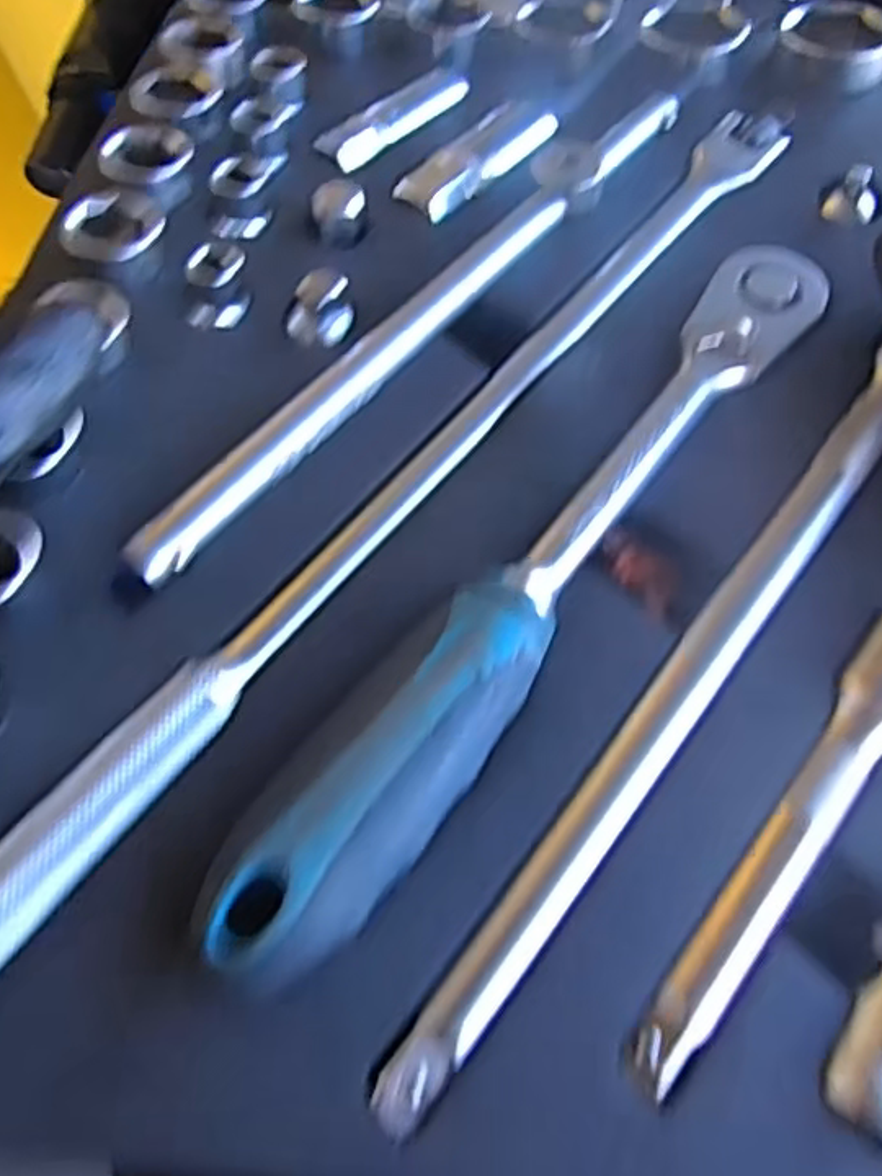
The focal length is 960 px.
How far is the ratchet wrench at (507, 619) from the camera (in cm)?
23.9
